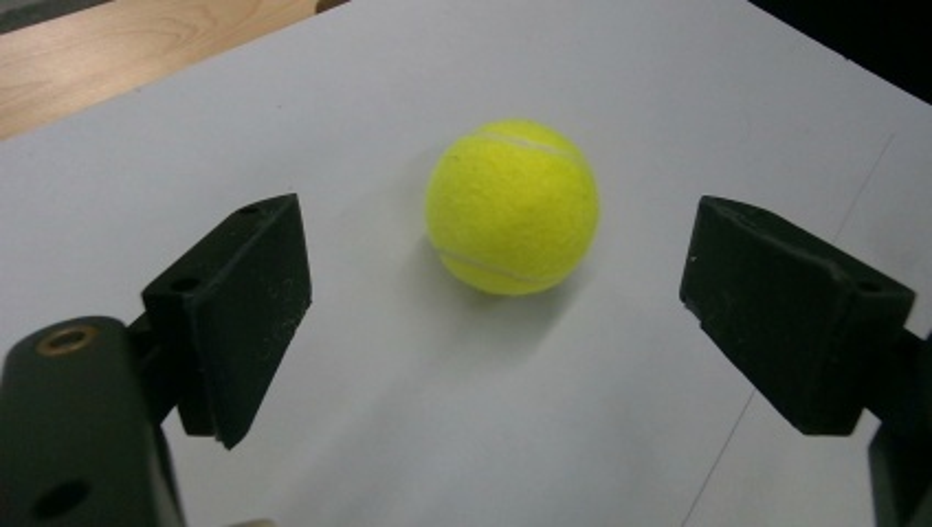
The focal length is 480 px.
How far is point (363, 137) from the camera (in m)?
0.237
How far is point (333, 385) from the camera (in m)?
0.174
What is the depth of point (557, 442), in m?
0.176
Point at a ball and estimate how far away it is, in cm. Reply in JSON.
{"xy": [511, 209], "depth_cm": 15.6}
